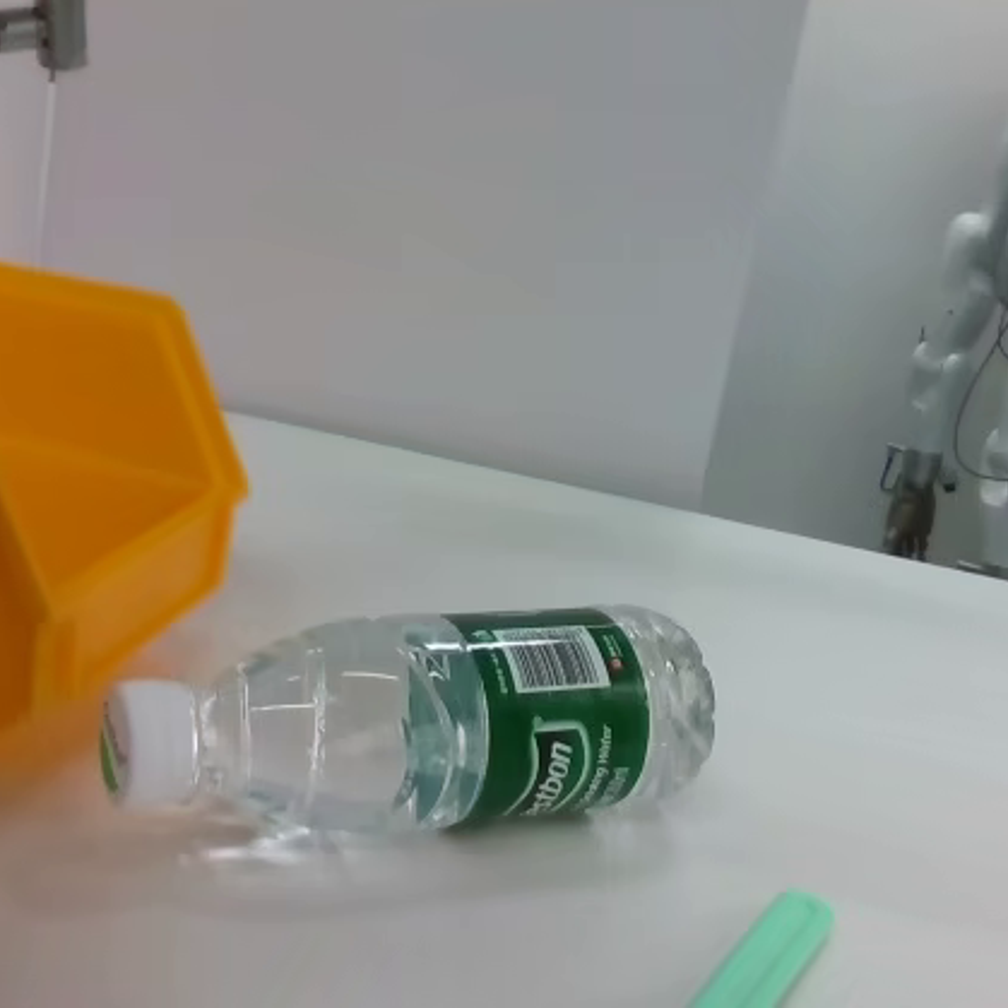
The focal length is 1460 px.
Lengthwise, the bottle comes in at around 18.1 cm.
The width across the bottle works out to 5.8 cm.
